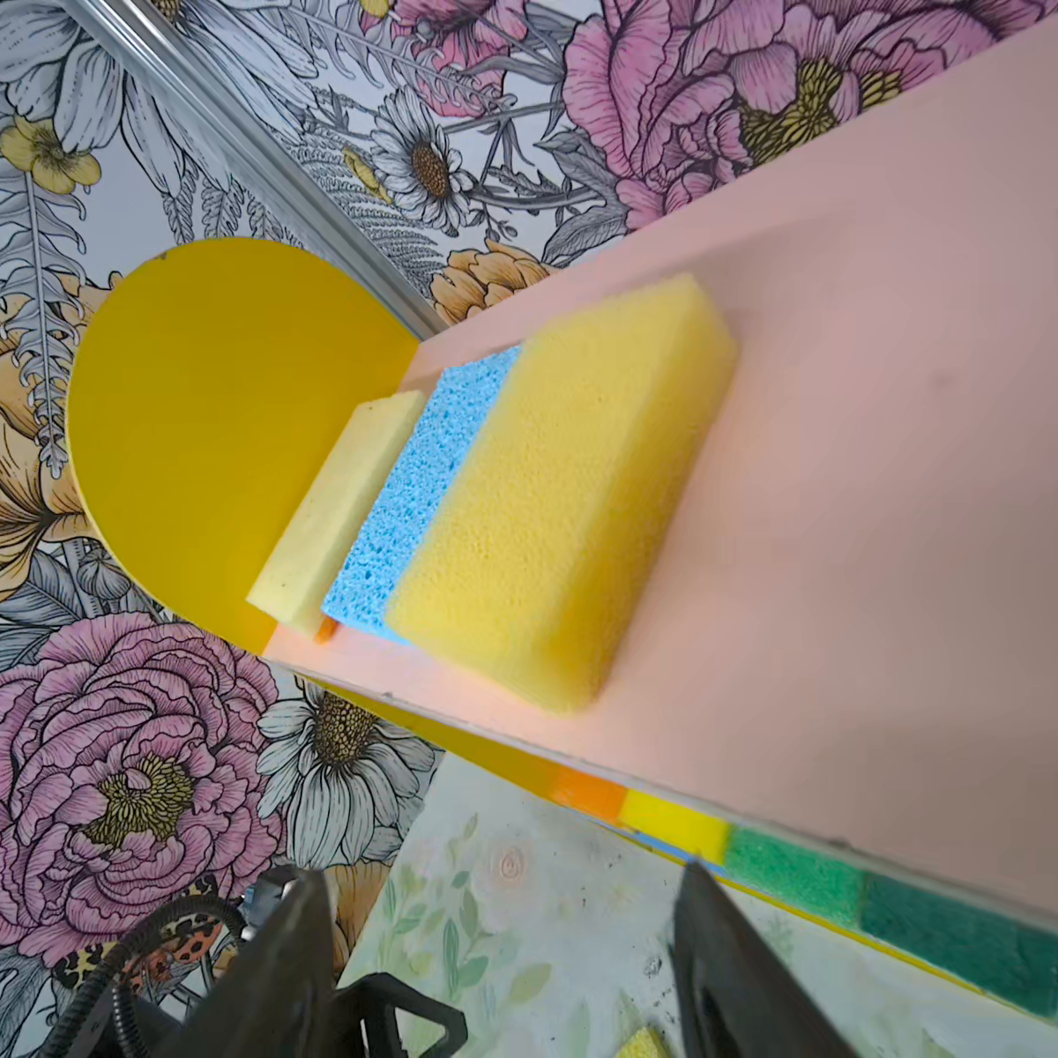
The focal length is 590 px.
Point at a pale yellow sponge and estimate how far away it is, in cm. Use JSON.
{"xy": [526, 575], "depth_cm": 14.4}
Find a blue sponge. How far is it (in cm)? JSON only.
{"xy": [432, 457], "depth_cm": 24.5}
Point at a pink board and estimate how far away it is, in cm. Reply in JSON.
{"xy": [996, 641], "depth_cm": 9.6}
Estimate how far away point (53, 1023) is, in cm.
59.6
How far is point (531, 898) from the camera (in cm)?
60.0
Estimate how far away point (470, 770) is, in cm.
74.5
